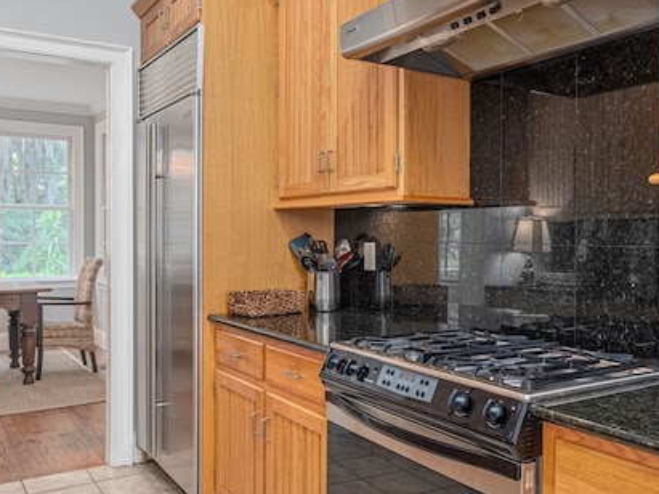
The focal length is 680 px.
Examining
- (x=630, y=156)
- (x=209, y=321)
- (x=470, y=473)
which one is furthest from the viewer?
(x=209, y=321)

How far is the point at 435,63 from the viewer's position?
224cm

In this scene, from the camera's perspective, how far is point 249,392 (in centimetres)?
257

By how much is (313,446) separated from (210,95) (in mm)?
1512

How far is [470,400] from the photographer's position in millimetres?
1507

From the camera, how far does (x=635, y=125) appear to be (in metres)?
1.86

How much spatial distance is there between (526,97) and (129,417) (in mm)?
2638

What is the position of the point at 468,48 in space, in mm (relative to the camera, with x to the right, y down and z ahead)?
(440, -624, 2146)

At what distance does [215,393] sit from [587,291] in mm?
1596

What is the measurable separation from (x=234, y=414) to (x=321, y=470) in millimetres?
656

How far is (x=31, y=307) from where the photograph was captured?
562cm

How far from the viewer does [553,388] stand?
143cm

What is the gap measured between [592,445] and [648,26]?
3.74 ft

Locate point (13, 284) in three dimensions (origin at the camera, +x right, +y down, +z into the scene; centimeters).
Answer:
(-291, 35, 636)

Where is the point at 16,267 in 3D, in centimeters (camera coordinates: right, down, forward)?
(-332, 21, 732)

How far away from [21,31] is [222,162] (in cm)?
133

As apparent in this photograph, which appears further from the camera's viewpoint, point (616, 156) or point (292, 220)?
point (292, 220)

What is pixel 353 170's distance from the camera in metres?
2.50

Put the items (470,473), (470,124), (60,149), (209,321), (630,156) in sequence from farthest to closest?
(60,149)
(209,321)
(470,124)
(630,156)
(470,473)

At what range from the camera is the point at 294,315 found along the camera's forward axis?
2888 millimetres

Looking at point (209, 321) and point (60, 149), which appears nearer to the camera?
point (209, 321)

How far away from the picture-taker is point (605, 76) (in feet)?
6.38

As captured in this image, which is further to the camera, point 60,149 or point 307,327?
point 60,149
